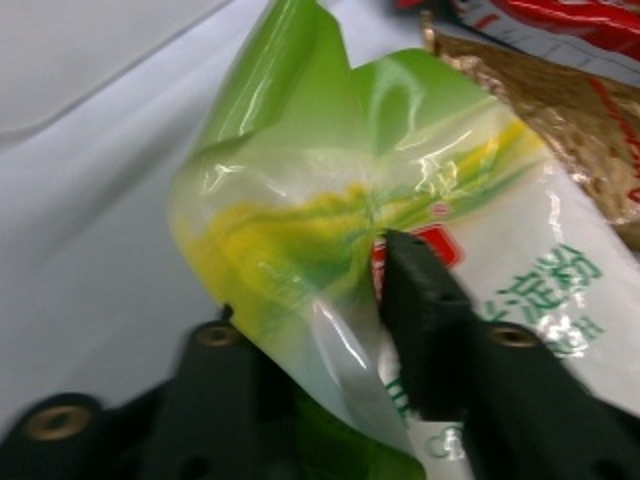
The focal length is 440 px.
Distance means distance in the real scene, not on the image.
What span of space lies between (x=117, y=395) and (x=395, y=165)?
0.295 ft

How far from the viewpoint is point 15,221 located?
101 mm

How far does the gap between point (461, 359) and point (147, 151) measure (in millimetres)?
100

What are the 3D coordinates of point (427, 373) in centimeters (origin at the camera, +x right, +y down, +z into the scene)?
(1.8, 2.3, 7.6)

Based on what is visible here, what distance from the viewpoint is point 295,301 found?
79 mm

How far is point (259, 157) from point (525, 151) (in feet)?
0.26

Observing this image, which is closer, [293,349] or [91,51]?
[293,349]

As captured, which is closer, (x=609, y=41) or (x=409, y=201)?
(x=409, y=201)

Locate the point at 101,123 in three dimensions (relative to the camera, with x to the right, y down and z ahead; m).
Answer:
(-0.063, -0.034, 0.122)

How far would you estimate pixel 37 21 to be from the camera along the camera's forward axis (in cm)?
12.8

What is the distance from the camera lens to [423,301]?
0.248 ft

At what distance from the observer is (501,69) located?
0.18 meters

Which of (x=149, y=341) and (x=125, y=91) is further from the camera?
(x=125, y=91)

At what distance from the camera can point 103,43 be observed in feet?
0.43

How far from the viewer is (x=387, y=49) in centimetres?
19.6

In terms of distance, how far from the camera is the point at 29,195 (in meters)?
0.10

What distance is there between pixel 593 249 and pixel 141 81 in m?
0.14

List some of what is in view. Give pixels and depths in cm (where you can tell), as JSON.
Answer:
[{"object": "gold packet", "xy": [617, 151], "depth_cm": 17.4}, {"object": "green-and-white packet", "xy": [327, 189]}]
